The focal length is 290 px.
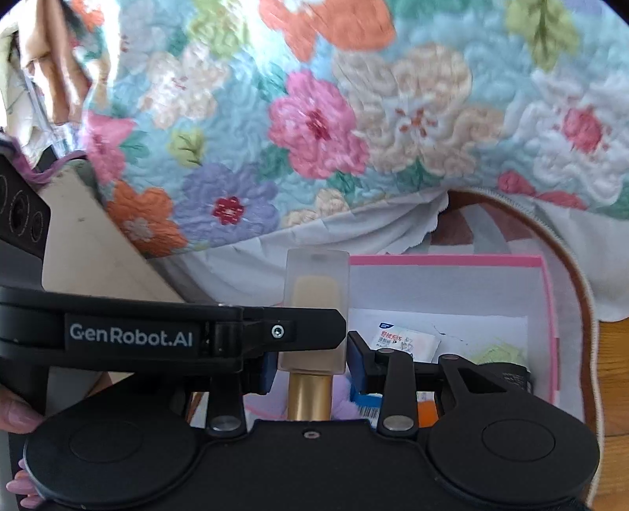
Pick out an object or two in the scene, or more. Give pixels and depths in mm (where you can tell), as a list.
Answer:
- person (16,413)
- white sachet pack (407,340): 333 mm
- blue packet (368,407): 292 mm
- dark band (514,374)

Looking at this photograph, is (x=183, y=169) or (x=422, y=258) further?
(x=183, y=169)

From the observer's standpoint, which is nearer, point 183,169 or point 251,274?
point 183,169

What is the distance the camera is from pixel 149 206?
1.313ft

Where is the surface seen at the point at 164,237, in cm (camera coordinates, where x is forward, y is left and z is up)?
(44.1, 24.4, 5.8)

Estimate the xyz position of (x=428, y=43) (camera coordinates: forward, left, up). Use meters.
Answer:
(0.164, -0.092, 0.180)

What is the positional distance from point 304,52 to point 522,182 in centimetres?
25.6

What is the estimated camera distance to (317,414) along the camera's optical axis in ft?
0.414

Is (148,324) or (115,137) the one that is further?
(115,137)

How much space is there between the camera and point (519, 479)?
32 mm

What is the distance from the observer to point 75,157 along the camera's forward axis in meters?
0.382

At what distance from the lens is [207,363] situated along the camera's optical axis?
0.071 m

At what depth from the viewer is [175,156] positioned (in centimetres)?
35.9

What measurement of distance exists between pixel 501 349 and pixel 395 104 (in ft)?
0.825

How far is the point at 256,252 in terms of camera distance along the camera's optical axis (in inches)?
17.72

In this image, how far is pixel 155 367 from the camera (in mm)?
65

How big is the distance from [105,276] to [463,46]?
0.479 meters
